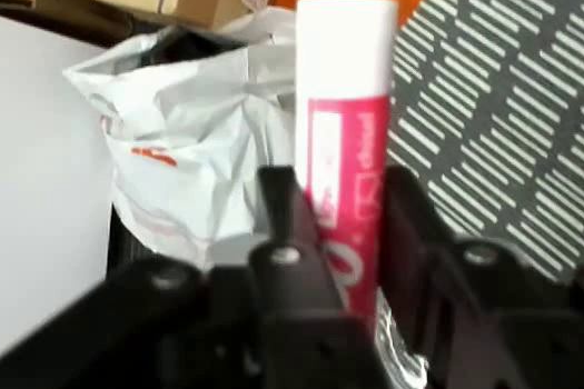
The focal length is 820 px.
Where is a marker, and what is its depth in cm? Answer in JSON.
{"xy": [342, 139], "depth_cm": 14.9}
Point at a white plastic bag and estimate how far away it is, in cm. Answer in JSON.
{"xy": [190, 139], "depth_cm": 90.7}
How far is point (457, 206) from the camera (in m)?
0.367
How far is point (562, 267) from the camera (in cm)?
34.0
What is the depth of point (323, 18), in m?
0.147
